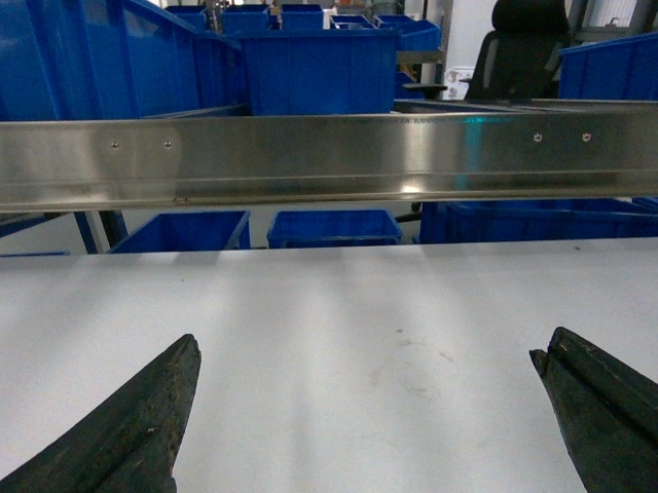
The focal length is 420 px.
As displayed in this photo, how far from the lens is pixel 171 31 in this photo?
693 millimetres

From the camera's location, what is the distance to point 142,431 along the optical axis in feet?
0.242

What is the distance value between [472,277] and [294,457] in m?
0.303

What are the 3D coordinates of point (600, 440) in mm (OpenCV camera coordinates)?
(54, 38, 85)

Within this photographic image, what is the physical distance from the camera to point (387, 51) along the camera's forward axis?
871 mm

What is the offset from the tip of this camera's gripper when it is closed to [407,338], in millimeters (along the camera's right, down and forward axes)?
(56, 56, 304)

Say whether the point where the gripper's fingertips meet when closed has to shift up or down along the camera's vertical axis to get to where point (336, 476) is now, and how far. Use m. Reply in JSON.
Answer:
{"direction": "down", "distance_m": 0.127}

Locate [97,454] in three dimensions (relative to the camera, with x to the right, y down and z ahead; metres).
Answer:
(-0.038, 0.031, 0.064)

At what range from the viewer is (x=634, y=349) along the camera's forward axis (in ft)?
1.286

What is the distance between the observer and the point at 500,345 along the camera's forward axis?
39.4 cm

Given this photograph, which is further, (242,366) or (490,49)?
(490,49)

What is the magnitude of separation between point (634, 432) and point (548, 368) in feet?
0.067

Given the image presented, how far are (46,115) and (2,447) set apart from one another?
1.068 feet

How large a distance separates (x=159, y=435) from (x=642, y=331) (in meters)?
0.476

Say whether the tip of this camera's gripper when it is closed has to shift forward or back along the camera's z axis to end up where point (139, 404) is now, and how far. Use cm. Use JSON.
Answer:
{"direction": "back", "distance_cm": 2.6}

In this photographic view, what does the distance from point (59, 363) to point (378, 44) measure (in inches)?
31.57

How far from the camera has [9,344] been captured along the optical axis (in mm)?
402

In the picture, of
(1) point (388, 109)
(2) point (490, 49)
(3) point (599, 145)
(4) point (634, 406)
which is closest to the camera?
(4) point (634, 406)

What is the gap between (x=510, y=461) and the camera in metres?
0.292

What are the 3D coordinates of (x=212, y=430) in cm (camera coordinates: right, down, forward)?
(-9.7, 13.2, 31.3)

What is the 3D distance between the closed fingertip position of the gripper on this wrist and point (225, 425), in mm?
260

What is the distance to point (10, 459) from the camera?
29.7cm

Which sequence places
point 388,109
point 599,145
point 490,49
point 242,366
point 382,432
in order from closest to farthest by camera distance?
point 382,432 → point 242,366 → point 599,145 → point 388,109 → point 490,49

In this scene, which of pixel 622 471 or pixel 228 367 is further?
pixel 228 367

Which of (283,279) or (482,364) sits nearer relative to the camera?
(482,364)

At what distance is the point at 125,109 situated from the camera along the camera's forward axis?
0.528 metres

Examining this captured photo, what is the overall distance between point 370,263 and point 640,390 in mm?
451
